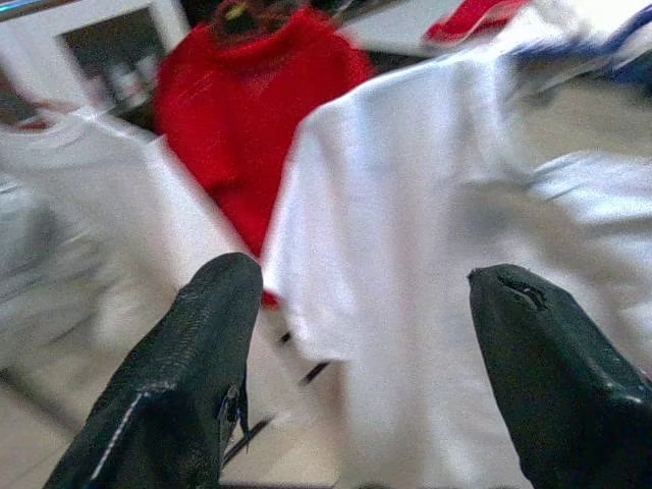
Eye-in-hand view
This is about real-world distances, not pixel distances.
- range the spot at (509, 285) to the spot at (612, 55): 7.6 inches
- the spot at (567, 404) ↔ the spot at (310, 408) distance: 38.7 inches
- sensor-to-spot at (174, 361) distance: 2.4 inches
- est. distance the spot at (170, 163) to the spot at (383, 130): 13.0 inches
